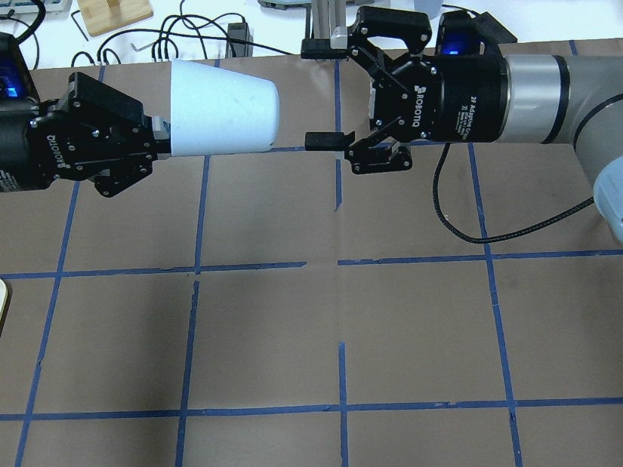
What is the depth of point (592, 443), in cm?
74.5
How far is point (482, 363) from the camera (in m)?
0.801
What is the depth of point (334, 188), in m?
0.945
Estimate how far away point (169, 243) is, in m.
0.914
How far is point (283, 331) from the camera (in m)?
0.840
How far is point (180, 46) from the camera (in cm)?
121.0
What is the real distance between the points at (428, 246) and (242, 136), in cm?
52.4
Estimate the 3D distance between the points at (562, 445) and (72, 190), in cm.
92.5
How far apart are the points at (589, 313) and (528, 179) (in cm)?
25.7
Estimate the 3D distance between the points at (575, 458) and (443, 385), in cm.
20.3
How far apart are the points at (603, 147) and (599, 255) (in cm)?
52.4
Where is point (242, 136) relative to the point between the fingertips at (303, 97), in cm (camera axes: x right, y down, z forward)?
-4.8, 4.5, -4.2
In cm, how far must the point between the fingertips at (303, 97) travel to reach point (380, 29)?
9.3
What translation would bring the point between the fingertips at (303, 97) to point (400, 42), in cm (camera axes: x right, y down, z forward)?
7.9, -2.6, -5.3
